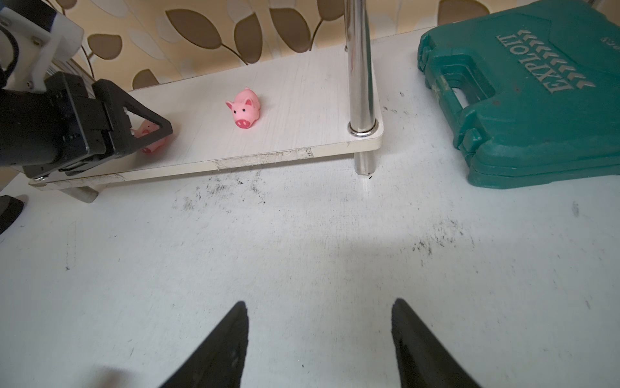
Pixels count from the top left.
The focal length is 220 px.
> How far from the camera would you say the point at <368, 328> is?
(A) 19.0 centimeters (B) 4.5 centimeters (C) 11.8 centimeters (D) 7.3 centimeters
(A)
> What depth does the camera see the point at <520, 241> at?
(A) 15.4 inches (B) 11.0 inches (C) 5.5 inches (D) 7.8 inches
(D)
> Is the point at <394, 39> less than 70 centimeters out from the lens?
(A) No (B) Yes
(B)
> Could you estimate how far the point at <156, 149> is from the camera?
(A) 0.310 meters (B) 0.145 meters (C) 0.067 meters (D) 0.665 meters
(A)
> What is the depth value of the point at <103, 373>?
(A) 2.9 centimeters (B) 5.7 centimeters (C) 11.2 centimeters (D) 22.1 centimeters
(D)
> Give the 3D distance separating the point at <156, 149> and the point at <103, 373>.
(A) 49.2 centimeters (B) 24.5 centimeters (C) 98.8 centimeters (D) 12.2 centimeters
(B)
